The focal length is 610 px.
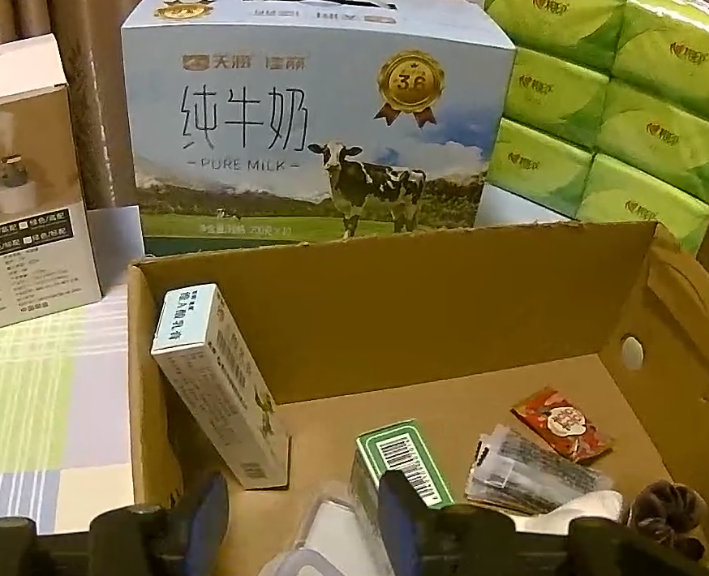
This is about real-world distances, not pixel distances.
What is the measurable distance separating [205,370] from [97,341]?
19.0 cm

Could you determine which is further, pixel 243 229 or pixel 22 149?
pixel 243 229

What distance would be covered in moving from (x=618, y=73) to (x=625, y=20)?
51 millimetres

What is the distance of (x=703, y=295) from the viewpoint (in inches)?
13.12

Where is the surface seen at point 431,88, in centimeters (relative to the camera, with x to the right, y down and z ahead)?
(5.5, -14.0, 40.7)

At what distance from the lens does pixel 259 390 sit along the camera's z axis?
309 mm

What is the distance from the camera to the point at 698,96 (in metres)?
0.448

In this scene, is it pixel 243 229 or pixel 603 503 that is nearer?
pixel 603 503

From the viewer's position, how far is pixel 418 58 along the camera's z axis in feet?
1.285

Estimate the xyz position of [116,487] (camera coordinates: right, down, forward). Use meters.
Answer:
(-0.140, 0.116, 0.324)

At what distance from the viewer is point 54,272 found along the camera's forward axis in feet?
1.319

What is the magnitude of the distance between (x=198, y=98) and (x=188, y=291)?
0.611ft

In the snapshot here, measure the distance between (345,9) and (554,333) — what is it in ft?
0.895

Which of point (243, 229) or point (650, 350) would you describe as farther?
point (243, 229)

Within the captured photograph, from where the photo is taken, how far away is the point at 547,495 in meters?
0.326

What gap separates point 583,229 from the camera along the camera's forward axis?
350 mm

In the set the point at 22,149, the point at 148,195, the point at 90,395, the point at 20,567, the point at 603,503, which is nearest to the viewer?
the point at 20,567

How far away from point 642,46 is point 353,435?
15.89 inches

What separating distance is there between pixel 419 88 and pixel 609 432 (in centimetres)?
27.5

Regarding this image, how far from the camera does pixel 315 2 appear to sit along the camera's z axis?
16.22 inches

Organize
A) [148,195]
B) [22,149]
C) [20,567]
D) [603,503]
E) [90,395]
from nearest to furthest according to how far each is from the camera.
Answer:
[20,567], [603,503], [22,149], [90,395], [148,195]

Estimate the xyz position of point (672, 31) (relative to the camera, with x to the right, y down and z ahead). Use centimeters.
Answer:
(27.1, -22.0, 42.9)

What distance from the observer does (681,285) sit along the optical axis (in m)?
0.352
